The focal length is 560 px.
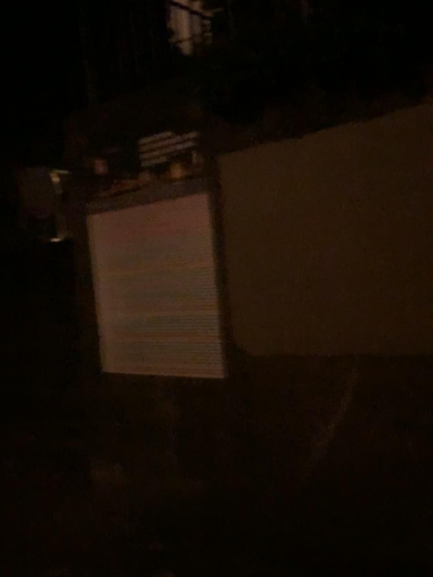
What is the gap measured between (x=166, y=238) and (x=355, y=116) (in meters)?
1.09

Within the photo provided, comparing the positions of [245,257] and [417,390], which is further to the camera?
[245,257]

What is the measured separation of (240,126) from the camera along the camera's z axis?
8.31 feet

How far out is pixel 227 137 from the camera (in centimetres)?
258

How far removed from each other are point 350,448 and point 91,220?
5.98ft

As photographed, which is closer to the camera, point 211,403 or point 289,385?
point 289,385

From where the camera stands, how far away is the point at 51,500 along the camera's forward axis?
11.7ft

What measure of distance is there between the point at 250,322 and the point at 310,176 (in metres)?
0.71

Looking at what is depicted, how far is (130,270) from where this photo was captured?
9.84 feet

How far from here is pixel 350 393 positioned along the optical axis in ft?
7.62

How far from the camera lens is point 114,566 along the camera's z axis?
2.73 metres

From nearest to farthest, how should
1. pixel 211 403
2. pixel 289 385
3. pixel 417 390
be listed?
pixel 417 390, pixel 289 385, pixel 211 403

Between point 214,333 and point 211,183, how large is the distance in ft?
2.33

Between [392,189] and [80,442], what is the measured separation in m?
2.33

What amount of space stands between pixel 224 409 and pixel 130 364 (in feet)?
2.10

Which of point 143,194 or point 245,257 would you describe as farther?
point 143,194

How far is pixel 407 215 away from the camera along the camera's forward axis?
2129 mm

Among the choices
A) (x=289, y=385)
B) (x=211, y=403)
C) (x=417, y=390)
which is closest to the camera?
(x=417, y=390)

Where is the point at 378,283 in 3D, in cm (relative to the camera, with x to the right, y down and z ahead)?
(64, -2, 222)

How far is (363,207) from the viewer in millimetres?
2231

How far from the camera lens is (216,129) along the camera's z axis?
2606 mm

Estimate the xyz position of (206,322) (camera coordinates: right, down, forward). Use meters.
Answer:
(-0.05, 0.17, 2.74)

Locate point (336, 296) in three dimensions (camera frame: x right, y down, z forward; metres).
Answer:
(0.50, 0.03, 2.33)
